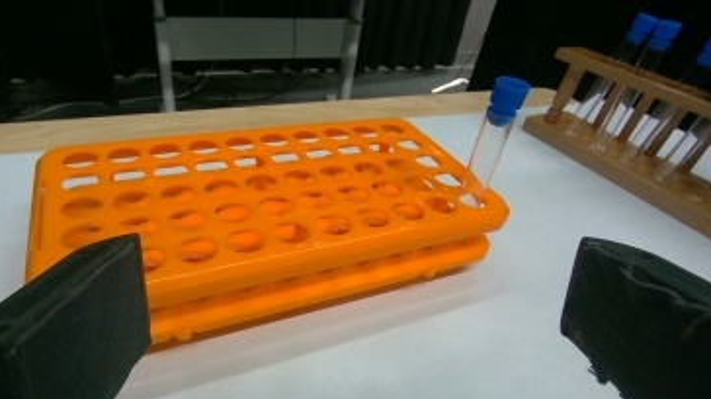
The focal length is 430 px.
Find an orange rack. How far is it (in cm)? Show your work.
Location: (290, 218)
Edges: (27, 253), (504, 207)
Span in pixels = √((504 - 27)² + (253 - 207)²) = 479 px
Actual span ≈ 24.1 cm
Distance from the camera = focal length · actual span / span in pixels = 430 · 24.1 / 479 = 21.6 cm
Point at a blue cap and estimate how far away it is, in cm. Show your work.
Location: (510, 88)
Edges: (494, 121), (515, 79)
Span in pixels = √((515 - 494)² + (121 - 79)²) = 47 px
Actual span ≈ 2.2 cm
Distance from the camera = focal length · actual span / span in pixels = 430 · 2.2 / 47 = 20.1 cm
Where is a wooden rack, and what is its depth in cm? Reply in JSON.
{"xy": [690, 198], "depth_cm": 35.1}
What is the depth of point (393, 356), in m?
0.214
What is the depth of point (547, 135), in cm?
43.4
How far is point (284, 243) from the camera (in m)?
0.198
